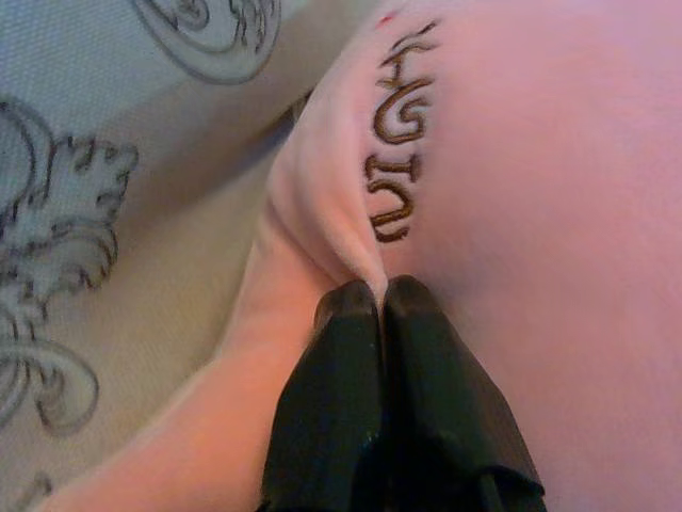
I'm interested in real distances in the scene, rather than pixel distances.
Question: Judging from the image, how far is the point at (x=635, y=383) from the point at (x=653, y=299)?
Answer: 1.6 centimetres

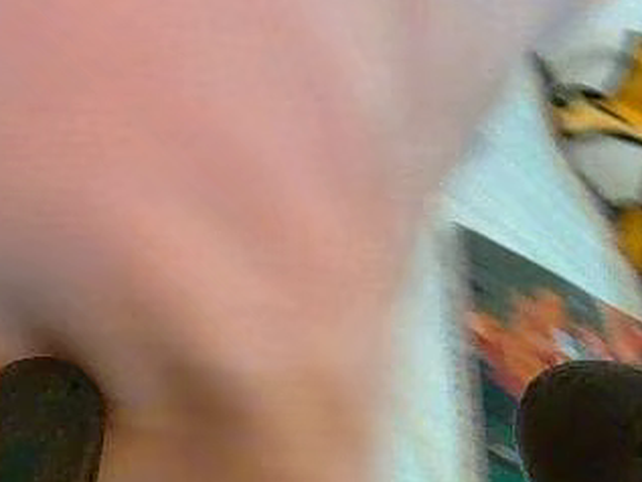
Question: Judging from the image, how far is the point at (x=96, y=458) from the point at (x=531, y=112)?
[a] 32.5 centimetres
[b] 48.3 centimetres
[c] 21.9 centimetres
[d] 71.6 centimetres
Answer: [b]

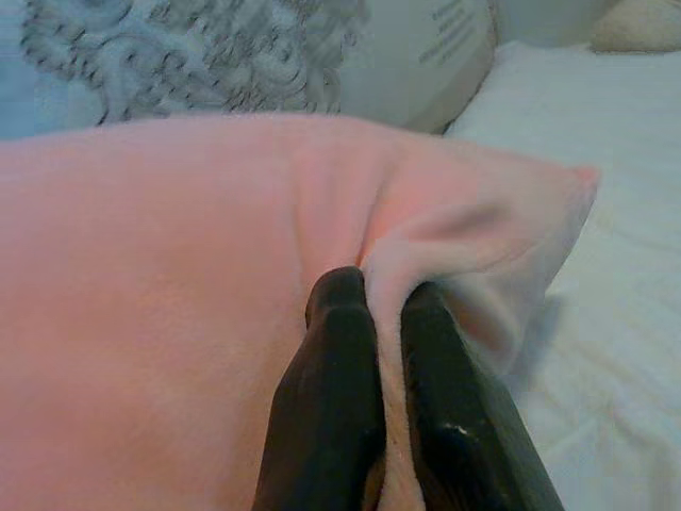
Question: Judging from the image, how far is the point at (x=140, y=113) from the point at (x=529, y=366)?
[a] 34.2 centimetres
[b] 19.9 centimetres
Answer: [a]

